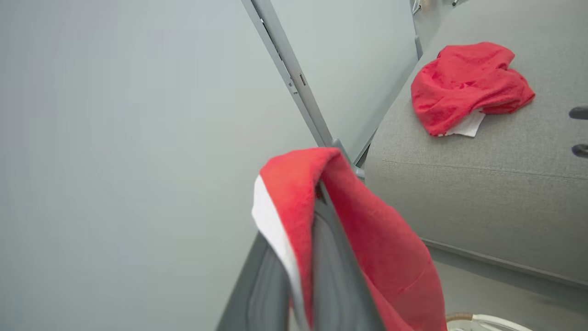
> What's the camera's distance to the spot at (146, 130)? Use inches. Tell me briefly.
The range from the camera to the spot at (146, 130) is 17.1in.
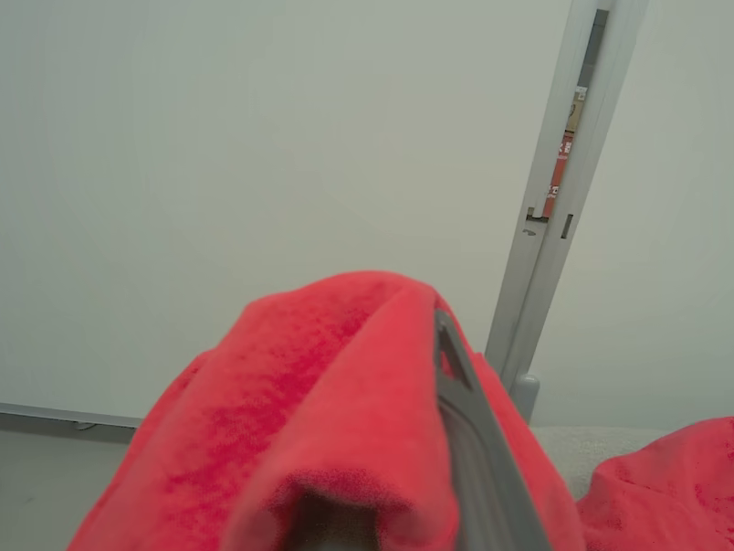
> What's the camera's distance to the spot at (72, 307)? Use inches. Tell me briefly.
The range from the camera to the spot at (72, 307) is 27.2in.
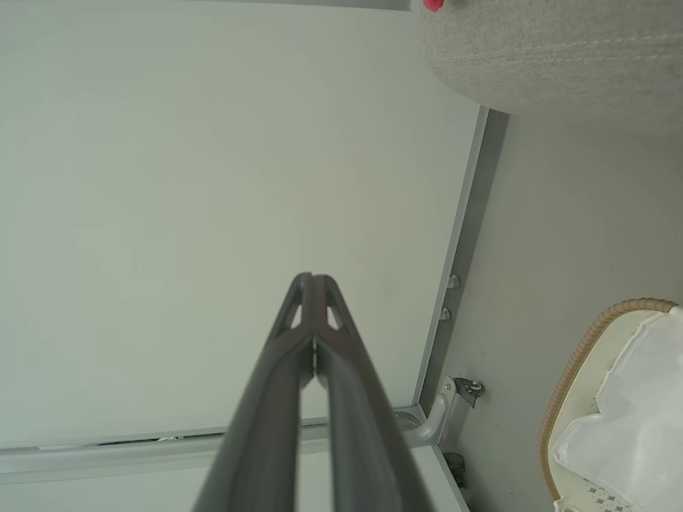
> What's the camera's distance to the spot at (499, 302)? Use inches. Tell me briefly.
The range from the camera to the spot at (499, 302) is 31.3in.
